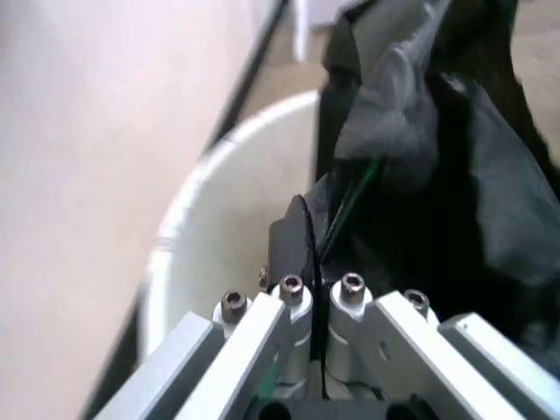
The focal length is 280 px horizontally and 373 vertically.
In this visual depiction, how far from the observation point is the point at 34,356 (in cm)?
32.1

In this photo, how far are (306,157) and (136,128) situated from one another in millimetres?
298

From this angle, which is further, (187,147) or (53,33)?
(187,147)

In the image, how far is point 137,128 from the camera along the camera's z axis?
446 mm

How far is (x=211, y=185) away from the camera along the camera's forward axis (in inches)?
9.39

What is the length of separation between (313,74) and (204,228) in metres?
0.667

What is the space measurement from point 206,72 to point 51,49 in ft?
1.021

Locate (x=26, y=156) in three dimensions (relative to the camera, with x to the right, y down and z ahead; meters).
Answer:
(-0.276, -0.045, 0.306)

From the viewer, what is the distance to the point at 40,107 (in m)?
0.315

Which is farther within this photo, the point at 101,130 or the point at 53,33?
the point at 101,130

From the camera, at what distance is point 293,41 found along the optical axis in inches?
36.24

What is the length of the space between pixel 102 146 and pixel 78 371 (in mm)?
227

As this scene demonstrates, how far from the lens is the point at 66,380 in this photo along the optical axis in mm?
357

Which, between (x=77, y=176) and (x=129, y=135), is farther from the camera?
(x=129, y=135)

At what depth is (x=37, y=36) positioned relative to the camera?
30.6cm

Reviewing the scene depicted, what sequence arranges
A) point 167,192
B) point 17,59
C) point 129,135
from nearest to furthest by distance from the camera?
point 17,59 < point 129,135 < point 167,192

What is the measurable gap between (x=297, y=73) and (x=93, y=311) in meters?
0.677

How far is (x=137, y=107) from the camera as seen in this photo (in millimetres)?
440

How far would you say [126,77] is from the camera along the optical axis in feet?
1.358

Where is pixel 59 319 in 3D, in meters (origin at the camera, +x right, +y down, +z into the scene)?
(-0.272, 0.100, 0.346)

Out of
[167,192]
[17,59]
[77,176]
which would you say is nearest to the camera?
[17,59]

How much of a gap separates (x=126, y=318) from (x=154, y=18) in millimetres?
361

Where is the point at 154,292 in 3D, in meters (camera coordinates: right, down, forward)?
(-0.087, 0.043, 0.198)
